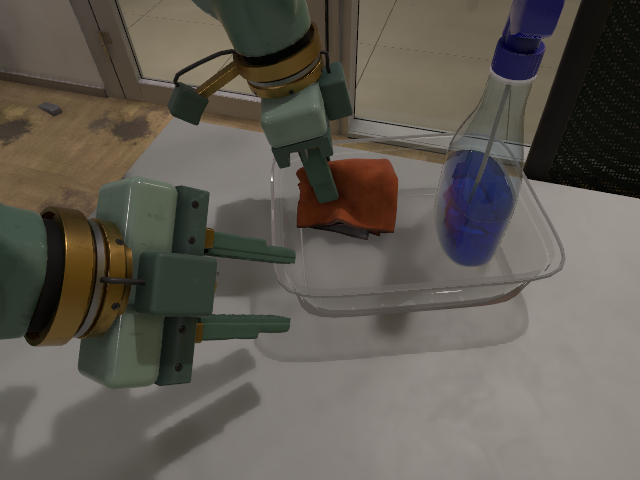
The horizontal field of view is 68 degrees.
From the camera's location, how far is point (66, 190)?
166.1 centimetres

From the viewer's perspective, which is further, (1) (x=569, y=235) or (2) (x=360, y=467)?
(1) (x=569, y=235)

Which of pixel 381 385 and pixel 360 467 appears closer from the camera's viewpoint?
pixel 360 467

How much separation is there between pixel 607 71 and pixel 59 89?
221.2 cm

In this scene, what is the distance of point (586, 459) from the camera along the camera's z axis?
345 millimetres

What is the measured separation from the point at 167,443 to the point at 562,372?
321mm

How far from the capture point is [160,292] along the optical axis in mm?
232

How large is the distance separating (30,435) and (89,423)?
44mm

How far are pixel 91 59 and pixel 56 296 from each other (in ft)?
6.63

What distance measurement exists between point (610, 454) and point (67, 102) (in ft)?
7.37

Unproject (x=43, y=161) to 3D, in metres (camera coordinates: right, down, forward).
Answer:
(-1.038, -0.295, 1.768)

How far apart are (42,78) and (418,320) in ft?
7.32

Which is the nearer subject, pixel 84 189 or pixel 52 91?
pixel 84 189

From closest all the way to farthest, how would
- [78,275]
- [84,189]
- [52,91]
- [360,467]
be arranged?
1. [78,275]
2. [360,467]
3. [84,189]
4. [52,91]

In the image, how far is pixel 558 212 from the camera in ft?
1.66

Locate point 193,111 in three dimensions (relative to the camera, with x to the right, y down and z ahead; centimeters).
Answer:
(-10.0, -10.1, 37.1)

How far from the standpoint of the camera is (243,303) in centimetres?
43.9

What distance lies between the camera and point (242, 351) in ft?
1.33

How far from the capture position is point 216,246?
0.29 meters

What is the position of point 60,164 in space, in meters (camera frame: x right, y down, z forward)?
(-0.966, -0.281, 1.754)

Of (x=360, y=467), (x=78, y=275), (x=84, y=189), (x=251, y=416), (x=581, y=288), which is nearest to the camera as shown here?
(x=78, y=275)

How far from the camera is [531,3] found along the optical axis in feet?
0.92

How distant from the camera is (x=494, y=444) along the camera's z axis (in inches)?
13.89
